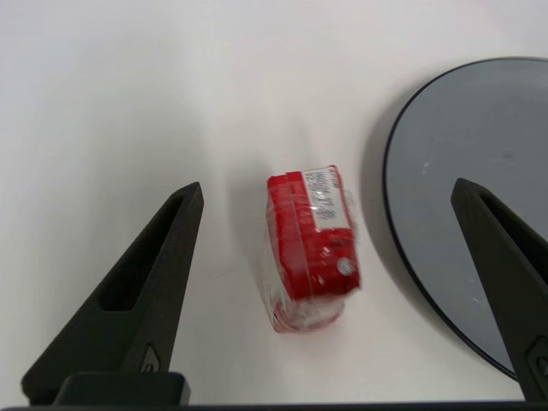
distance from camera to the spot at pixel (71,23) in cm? 30.4 cm, roughly.
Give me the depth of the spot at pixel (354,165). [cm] The camera is 24.2 cm from the spot at pixel (354,165).
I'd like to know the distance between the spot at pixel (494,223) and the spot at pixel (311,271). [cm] Estimated: 5.8 cm.
